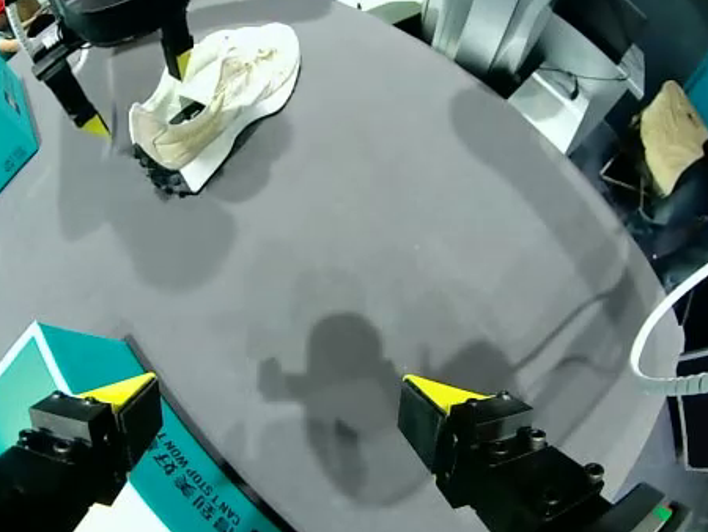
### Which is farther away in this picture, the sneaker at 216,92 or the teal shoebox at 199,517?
the sneaker

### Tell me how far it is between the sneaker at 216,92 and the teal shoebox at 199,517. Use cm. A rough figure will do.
39 cm

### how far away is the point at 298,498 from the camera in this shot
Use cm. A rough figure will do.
27 cm

